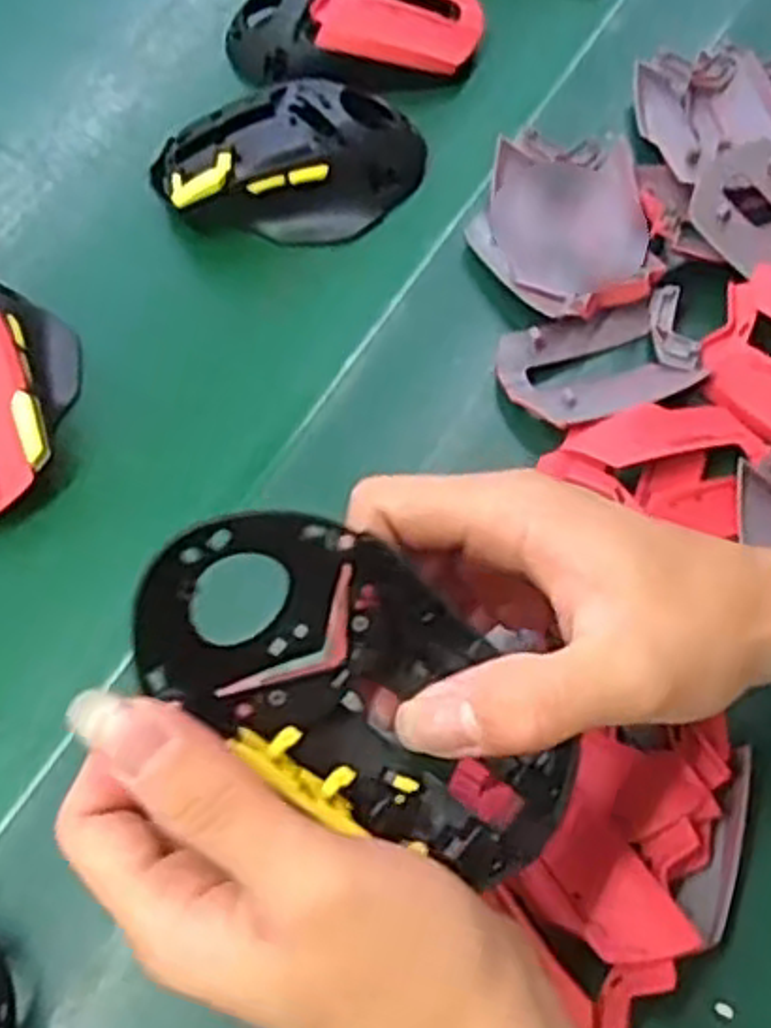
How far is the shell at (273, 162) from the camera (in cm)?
46.4
